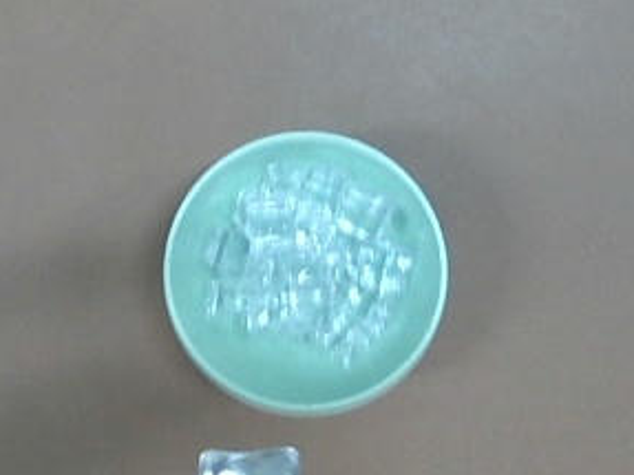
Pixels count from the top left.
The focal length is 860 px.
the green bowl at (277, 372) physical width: 13.6 cm
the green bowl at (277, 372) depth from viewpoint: 43.7 cm
